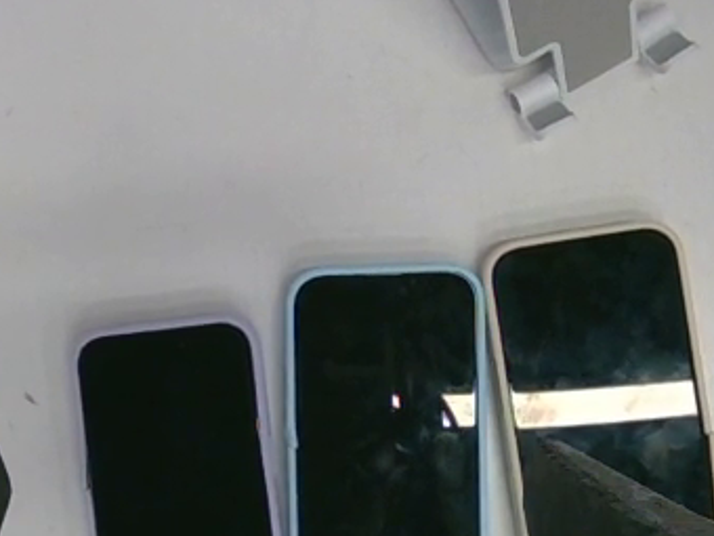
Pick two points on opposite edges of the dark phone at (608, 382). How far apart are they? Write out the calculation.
Actual size ≈ 7.0 cm
Endpoints: (509, 398), (694, 369)
Size in the image = √((694 − 509)² + (398 − 369)²) = 187 px
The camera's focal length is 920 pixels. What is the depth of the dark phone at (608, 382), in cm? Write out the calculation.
Depth = focal length × actual size / size in the image = 920 × 7.0 / 187 = 34.4 cm
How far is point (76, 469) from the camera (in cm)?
37.3
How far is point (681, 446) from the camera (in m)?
0.34
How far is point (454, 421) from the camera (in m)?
0.35
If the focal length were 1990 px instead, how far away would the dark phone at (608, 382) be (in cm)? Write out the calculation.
Depth = focal length × actual size / size in the image = 1990 × 7.0 / 187 = 74.5 cm
